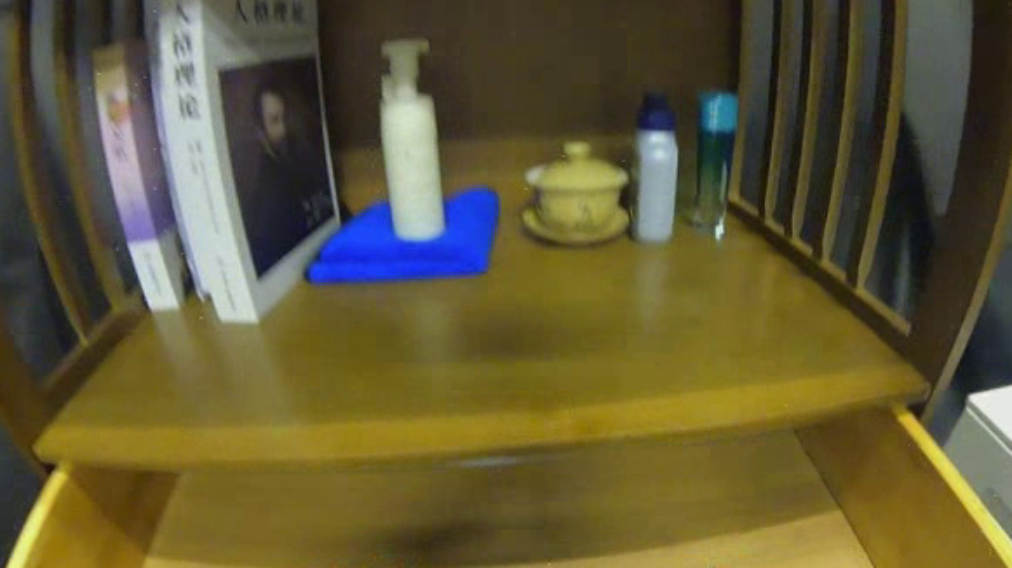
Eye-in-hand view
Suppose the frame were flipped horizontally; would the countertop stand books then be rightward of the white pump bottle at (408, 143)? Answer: yes
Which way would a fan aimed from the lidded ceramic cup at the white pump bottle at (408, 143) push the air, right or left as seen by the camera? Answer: left
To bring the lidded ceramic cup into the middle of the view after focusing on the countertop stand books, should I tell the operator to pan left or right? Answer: right
